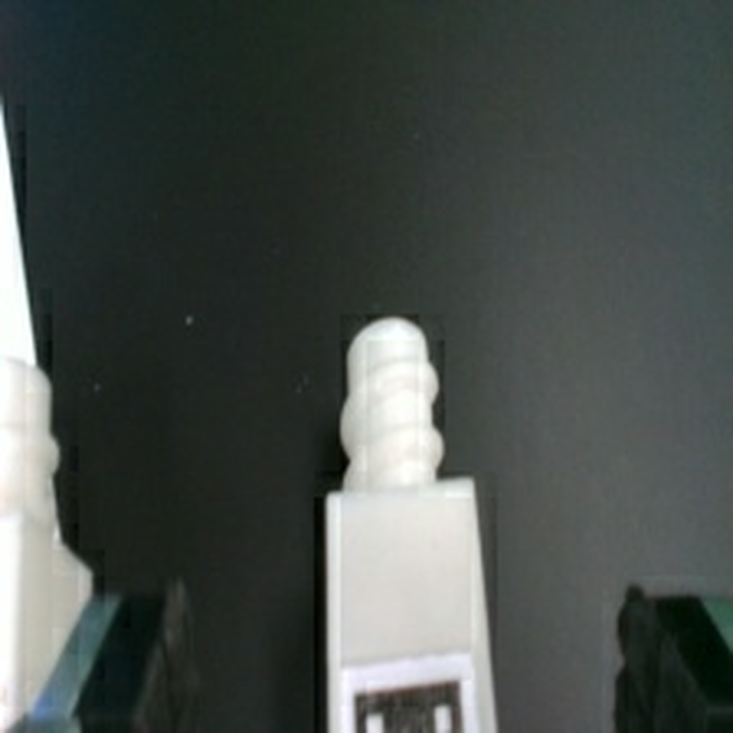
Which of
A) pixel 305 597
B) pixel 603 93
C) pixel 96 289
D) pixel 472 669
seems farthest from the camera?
pixel 603 93

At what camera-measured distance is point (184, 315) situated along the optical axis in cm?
15.2

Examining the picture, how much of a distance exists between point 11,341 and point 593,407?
166mm

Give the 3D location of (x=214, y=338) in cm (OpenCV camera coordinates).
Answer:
(-4.6, -0.4, 15.0)

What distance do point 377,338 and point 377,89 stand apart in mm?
73

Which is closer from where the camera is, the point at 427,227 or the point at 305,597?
the point at 305,597

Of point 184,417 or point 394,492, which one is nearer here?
point 394,492

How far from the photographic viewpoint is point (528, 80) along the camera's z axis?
17.9cm

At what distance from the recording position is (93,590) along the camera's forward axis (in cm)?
13.0

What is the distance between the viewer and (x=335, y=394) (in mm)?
146

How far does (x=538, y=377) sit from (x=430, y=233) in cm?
4.1

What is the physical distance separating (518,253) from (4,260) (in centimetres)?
15.5

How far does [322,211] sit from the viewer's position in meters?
0.163

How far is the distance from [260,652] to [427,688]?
0.048 m

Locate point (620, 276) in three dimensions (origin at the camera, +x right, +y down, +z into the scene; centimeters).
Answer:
(7.6, -1.4, 15.8)

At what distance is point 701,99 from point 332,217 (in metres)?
0.130

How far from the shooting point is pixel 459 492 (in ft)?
0.352

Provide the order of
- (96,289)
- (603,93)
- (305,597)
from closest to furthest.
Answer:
1. (305,597)
2. (96,289)
3. (603,93)

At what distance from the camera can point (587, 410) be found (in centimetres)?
14.6

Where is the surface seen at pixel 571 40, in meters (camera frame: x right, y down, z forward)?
(0.071, -0.064, 0.184)

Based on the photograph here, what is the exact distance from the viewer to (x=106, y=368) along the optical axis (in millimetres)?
147

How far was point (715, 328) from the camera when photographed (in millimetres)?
154
